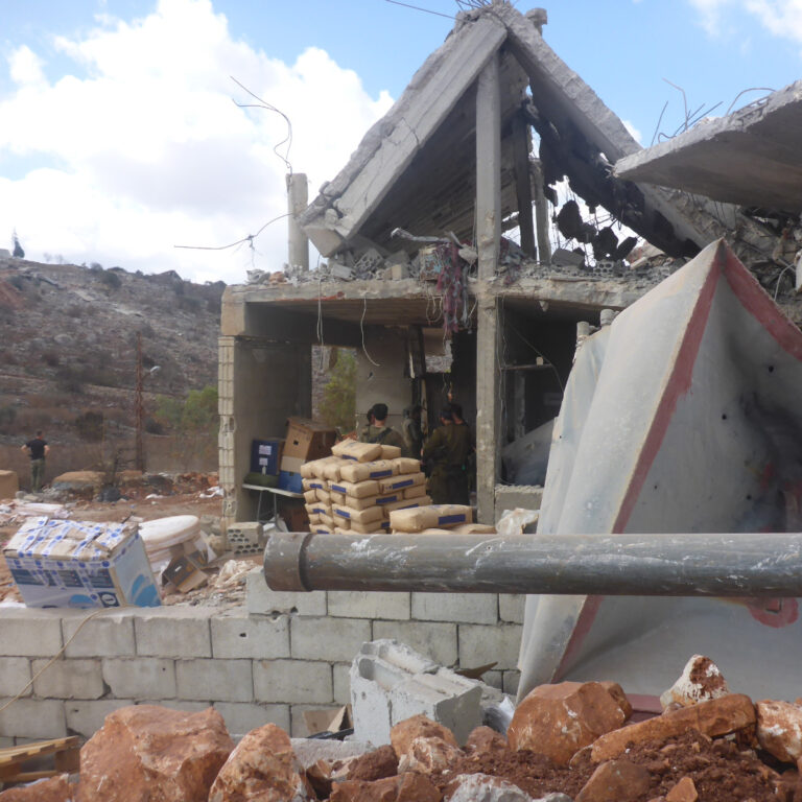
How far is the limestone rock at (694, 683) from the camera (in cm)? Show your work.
Endpoints: (660, 699), (725, 679)
Actual size ~ 17.4 cm
Size in pixels = sqrt((725 - 660)**2 + (699 - 679)**2) = 68 px
Focal length ~ 690 px
Depth = focal length * actual size / size in pixels = 690 * 17.4 / 68 = 176.6 cm
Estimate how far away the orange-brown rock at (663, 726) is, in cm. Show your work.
Endpoints: (589, 747), (755, 711)
Actual size ~ 38.3 cm
Size in pixels = sqrt((755 - 589)**2 + (747 - 711)**2) = 170 px
Depth = focal length * actual size / size in pixels = 690 * 38.3 / 170 = 155.5 cm
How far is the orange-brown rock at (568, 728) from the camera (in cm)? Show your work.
Endpoints: (516, 750), (613, 683)
Actual size ~ 29.8 cm
Size in pixels = sqrt((613 - 516)**2 + (750 - 683)**2) = 118 px
Depth = focal length * actual size / size in pixels = 690 * 29.8 / 118 = 174.3 cm
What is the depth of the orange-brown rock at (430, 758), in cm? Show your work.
Endpoints: (401, 756), (461, 761)
Actual size ~ 15.0 cm
Size in pixels = sqrt((461 - 401)**2 + (761 - 756)**2) = 60 px
Depth = focal length * actual size / size in pixels = 690 * 15.0 / 60 = 172.5 cm
